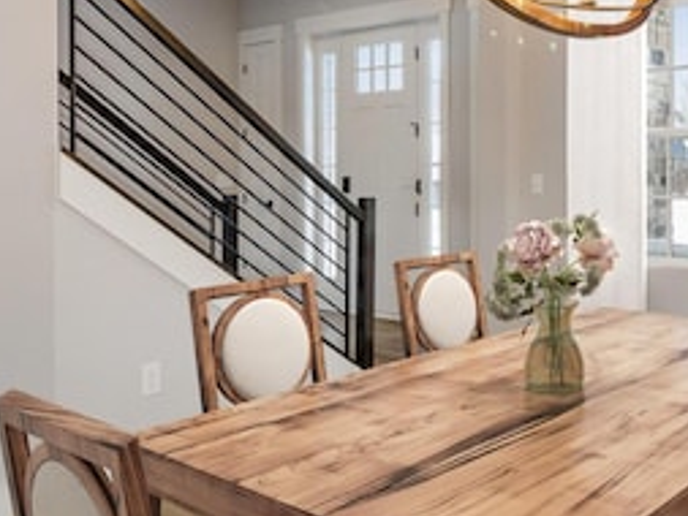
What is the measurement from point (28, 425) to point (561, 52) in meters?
4.11

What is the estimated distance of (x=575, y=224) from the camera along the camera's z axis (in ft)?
6.43

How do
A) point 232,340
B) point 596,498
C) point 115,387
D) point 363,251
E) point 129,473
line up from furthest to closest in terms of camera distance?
point 363,251, point 115,387, point 232,340, point 596,498, point 129,473

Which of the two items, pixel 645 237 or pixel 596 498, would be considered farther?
pixel 645 237

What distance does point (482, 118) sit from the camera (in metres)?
5.16

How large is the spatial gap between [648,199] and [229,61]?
4022 mm

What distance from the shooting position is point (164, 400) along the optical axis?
3.63 m

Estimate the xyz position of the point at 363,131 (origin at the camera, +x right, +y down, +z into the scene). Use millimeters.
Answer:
(169, -944, 6392)

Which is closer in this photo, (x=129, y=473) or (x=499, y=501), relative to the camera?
(x=129, y=473)

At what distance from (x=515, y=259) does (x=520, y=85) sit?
10.8 feet

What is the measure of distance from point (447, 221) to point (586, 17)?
190 cm

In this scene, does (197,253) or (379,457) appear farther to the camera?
(197,253)

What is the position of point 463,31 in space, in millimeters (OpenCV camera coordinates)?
(802, -1504, 5551)

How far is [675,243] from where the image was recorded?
14.2 ft

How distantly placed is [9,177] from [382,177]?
11.5 feet

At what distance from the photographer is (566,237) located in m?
1.99

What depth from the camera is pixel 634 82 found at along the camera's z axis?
4240mm

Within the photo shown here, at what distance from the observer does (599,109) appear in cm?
437

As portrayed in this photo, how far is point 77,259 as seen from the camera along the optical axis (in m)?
3.34

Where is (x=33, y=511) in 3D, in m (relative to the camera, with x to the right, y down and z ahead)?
(-0.40, 0.33, 1.26)

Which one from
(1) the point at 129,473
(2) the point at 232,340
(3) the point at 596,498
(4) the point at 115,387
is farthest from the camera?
(4) the point at 115,387

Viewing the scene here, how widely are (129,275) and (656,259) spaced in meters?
2.62

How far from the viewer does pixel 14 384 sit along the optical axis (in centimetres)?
321
